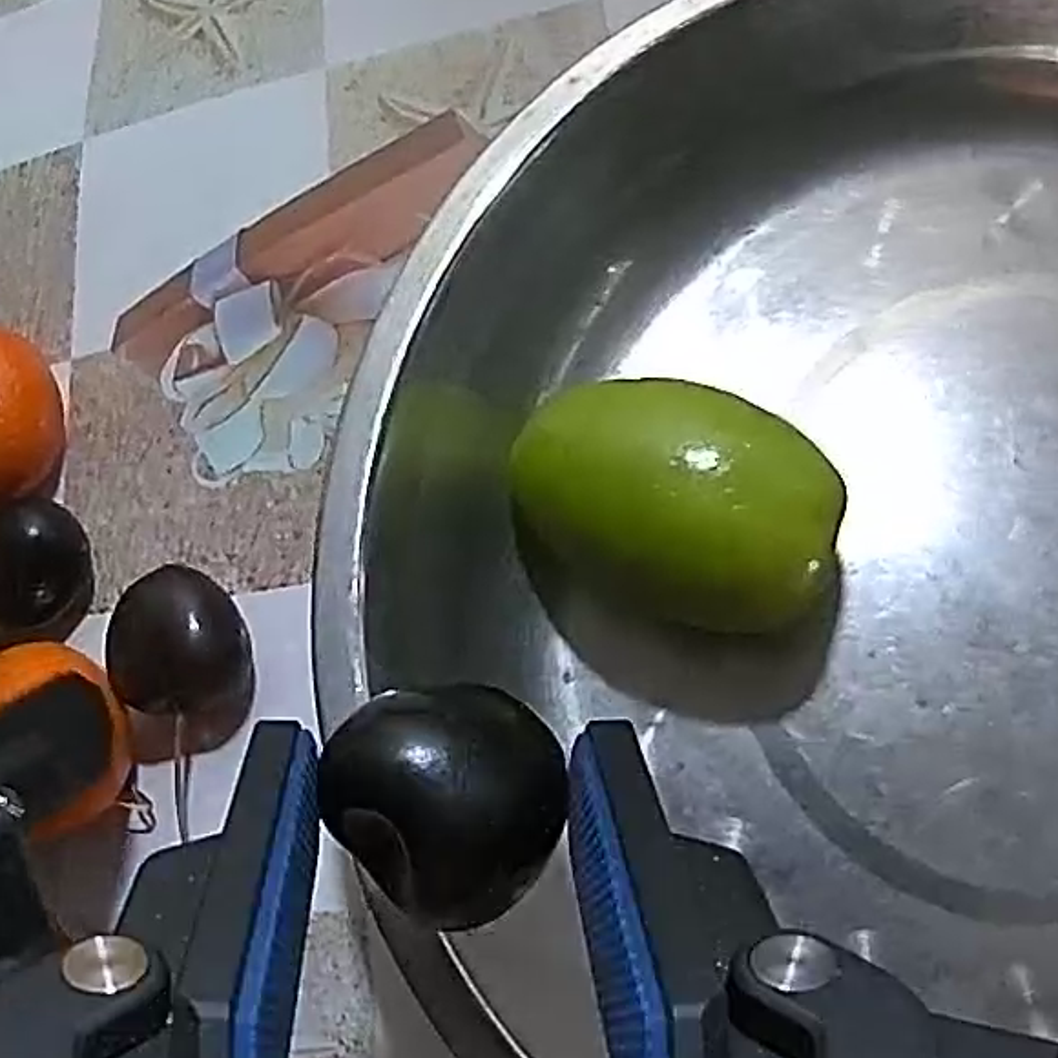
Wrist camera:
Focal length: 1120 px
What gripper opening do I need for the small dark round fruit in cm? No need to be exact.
3 centimeters.
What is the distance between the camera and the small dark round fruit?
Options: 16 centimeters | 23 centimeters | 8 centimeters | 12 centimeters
12 centimeters
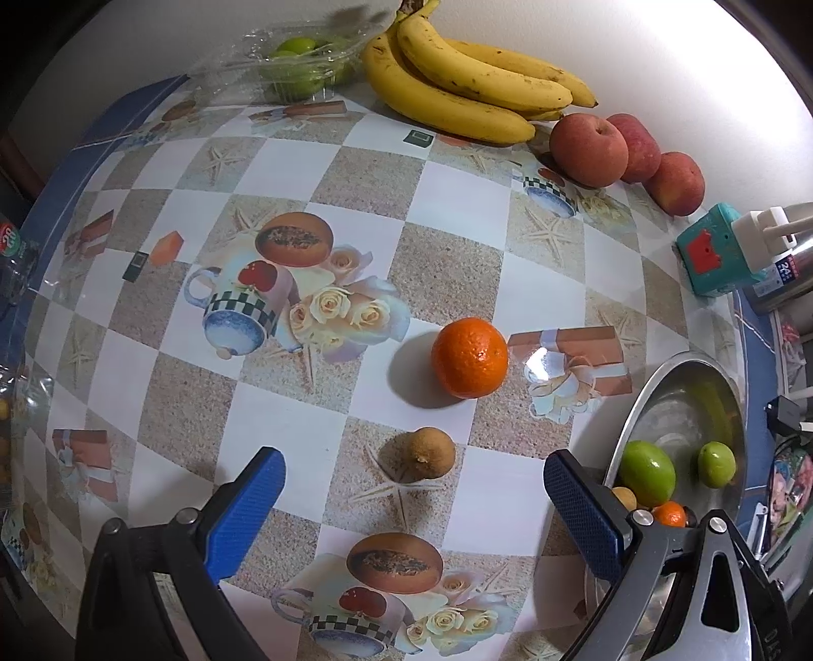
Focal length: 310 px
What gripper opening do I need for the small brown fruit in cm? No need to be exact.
2 centimeters.
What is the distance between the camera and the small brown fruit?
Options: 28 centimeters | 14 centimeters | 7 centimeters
14 centimeters
